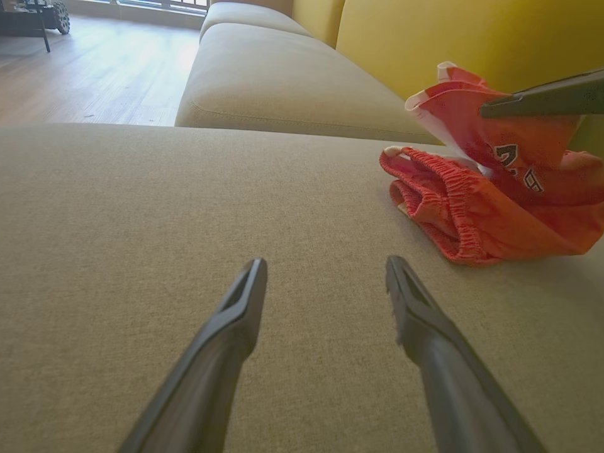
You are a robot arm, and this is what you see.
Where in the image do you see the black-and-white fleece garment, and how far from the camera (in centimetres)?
I can't spot any black-and-white fleece garment.
If you measured from the camera, would the surface at x=346, y=279 or the surface at x=233, y=29 be closer? Tell me briefly.
Closer: the surface at x=346, y=279
Give a pixel on a yellow backrest, and its distance along the optical axis in centimetres.
x=476, y=38, 64.2 centimeters
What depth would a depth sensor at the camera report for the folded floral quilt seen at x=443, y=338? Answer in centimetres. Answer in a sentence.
There isn't a folded floral quilt in this view.
From this vantage point, how far off is the garment seen at x=501, y=201? Answer in centimetres. Answer in a sentence.
That's 22.4 centimeters.
